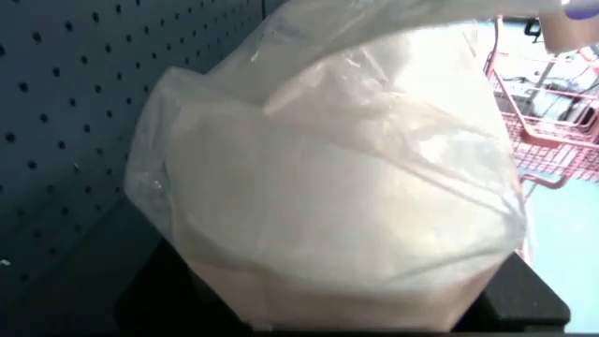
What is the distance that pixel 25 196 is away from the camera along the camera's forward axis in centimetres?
22.8

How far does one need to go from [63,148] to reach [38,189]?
0.04 meters

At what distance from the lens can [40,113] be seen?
0.734 feet

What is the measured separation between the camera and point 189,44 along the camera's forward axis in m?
0.36

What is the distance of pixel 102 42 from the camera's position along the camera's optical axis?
256mm

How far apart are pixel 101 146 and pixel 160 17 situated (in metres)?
0.15

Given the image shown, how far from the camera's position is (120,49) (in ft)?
0.90

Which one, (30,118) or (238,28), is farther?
(238,28)

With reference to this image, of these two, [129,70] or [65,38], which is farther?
[129,70]

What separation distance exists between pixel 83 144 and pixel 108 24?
0.10 metres

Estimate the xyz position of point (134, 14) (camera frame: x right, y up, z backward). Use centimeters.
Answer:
(-15.2, 15.1, -28.1)

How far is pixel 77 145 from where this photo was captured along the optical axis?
0.837ft

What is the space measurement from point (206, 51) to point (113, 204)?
0.22 m

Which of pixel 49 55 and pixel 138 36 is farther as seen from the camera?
pixel 138 36

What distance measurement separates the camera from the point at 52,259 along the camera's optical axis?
0.26 m

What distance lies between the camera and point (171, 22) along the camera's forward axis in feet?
1.07

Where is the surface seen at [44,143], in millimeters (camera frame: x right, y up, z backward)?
(-193, 25, -231)

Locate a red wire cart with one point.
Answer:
(547, 112)
